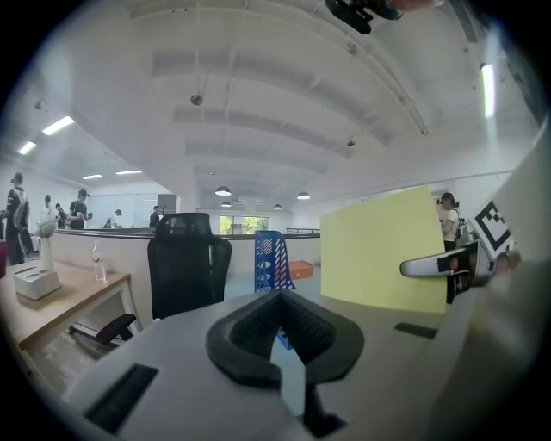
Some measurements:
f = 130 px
Please report the distance between the lens and the surface at x=300, y=311.

0.08 metres

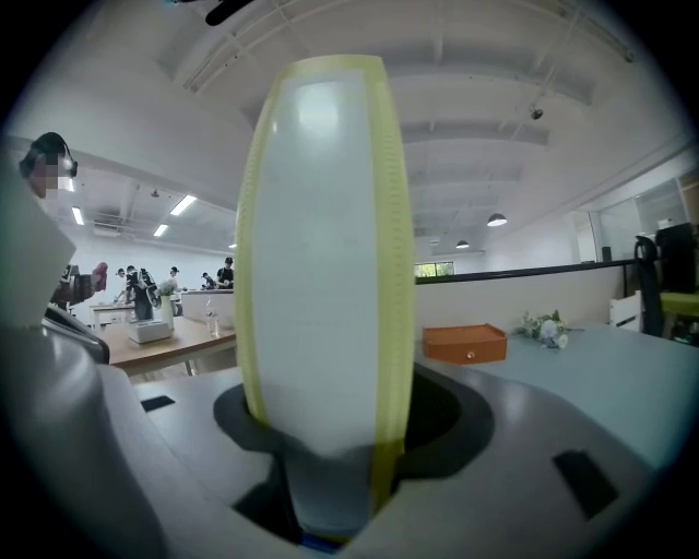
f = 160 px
Please report the distance between the lens and the surface at x=423, y=248.

5.60 metres

